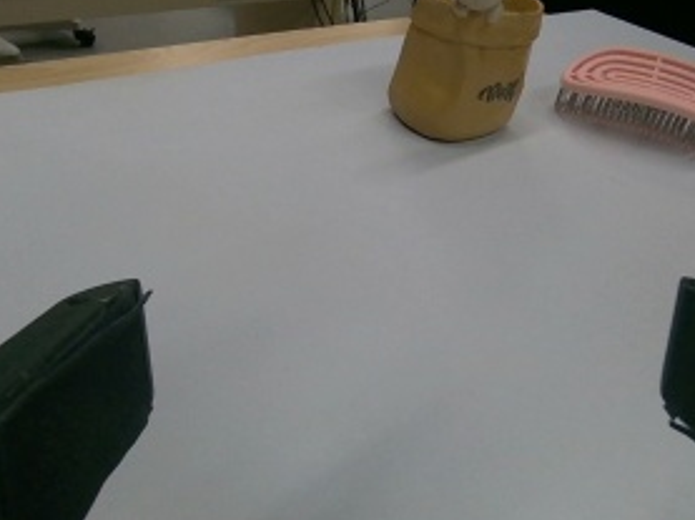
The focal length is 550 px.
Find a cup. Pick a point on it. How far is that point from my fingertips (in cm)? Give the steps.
Where the fingertips would meet: pixel (396, 302), depth ≈ 11.4 cm
Cup: pixel (462, 71), depth ≈ 31.0 cm
Ahead = object depth − fingertip depth = 31.0 − 11.4 = 19.6 cm
Right of the fingertips ≈ 5.5 cm
Down from the fingertips ≈ -11.9 cm
Distance = √(ahead² + right² + down²) = √(19.6² + 5.5² + (-11.9)²) = 23.6 cm
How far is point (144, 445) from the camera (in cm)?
16.4
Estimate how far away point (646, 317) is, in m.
0.24
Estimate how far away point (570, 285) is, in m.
0.25
